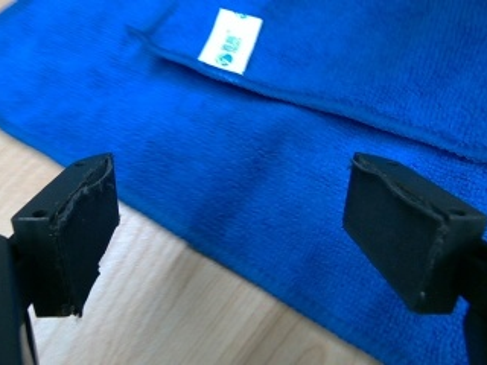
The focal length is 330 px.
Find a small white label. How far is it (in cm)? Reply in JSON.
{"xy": [230, 41], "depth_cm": 15.8}
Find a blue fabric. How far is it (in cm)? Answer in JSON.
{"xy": [391, 79], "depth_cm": 13.9}
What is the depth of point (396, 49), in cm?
14.4
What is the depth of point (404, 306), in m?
0.110
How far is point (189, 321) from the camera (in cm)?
11.7
